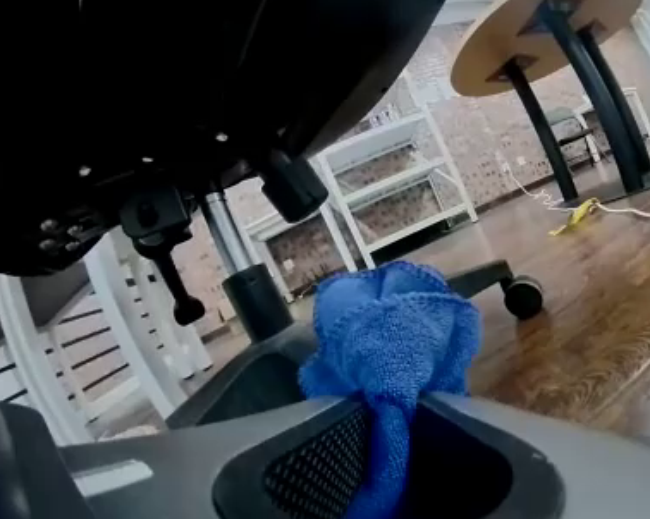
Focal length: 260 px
Input: Is the surface at (x=208, y=404) nearer the camera than the surface at (x=348, y=370), or is it the reverse?
Output: the surface at (x=348, y=370)
Input: What's the range from the camera to the blue cloth at (x=391, y=332)?
Output: 0.3 ft
Input: Which one is deeper in the image, the surface at (x=294, y=442) or the surface at (x=418, y=61)?
Output: the surface at (x=418, y=61)
Input: Depth reading at the surface at (x=408, y=109)?
Output: 7.8 ft
Input: From the camera, how far is the surface at (x=420, y=61)?
Output: 8.2 ft
Input: The surface at (x=208, y=404) from the blue cloth at (x=391, y=332), distance?
Output: 0.6 ft
Input: depth of the surface at (x=484, y=186)
Output: 7.9 ft
